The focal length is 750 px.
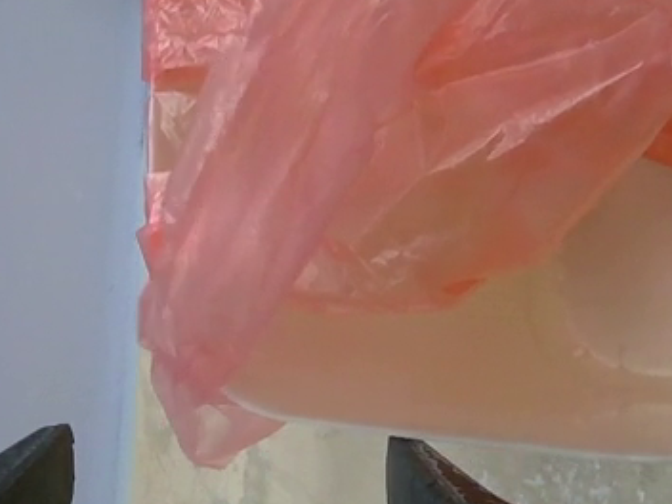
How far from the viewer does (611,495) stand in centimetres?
36.3

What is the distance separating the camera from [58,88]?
562 mm

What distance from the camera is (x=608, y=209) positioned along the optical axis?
0.358 metres

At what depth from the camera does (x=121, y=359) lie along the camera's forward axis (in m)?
0.578

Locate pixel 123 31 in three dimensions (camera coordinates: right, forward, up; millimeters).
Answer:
(-175, 615, 179)

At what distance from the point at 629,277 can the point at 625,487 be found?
0.334 feet

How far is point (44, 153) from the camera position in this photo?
0.550 metres

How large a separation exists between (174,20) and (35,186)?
0.378 meters

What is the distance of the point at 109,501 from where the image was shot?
1.854 feet

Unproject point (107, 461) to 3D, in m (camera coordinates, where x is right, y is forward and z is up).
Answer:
(-0.184, 0.572, -0.168)

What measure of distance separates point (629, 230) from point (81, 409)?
415mm

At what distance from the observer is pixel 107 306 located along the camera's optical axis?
58.8cm

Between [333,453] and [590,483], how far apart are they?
154 mm

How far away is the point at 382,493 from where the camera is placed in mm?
430

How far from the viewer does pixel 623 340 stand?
1.154 ft

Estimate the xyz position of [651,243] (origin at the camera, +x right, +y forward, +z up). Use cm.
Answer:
(14.2, 35.2, 0.3)
